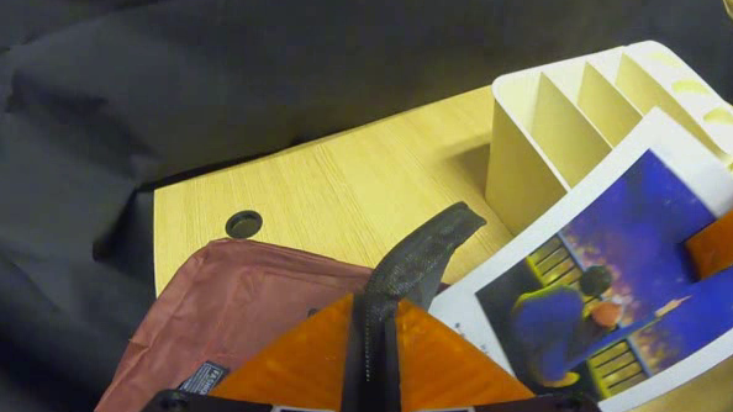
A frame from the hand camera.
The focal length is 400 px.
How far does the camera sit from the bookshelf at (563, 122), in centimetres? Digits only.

44.0

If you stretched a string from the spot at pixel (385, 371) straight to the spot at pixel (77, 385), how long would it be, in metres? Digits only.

0.579

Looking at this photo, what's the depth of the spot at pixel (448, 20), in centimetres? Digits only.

50.9

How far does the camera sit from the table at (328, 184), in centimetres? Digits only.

60.2

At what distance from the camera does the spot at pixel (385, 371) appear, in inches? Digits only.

3.9

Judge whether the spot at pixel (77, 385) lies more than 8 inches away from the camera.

Yes

